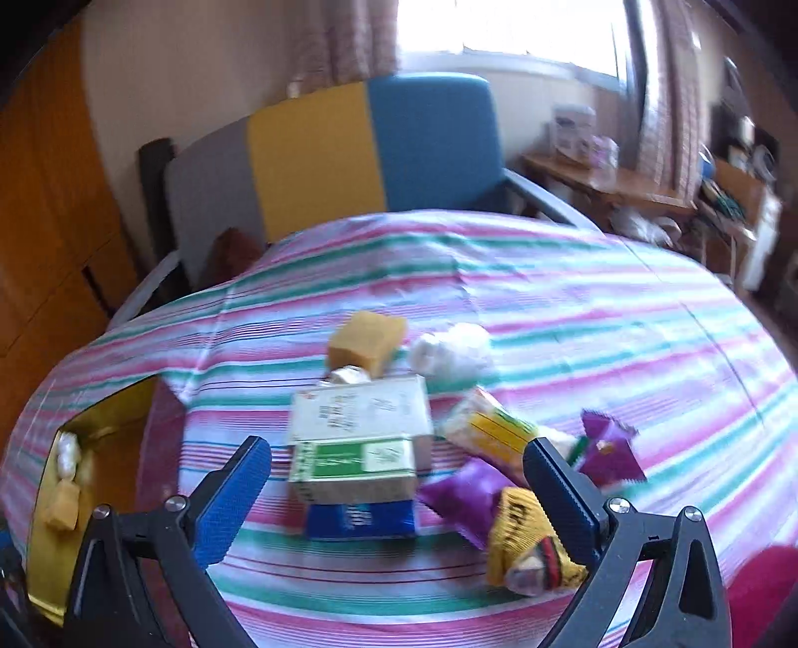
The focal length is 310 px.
width across the yellow sponge at <369, 338> = 60 mm
nearer of the purple wrapper at <464, 498> and the striped bedspread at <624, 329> = The purple wrapper
distance camera to the blue packet = 166 mm
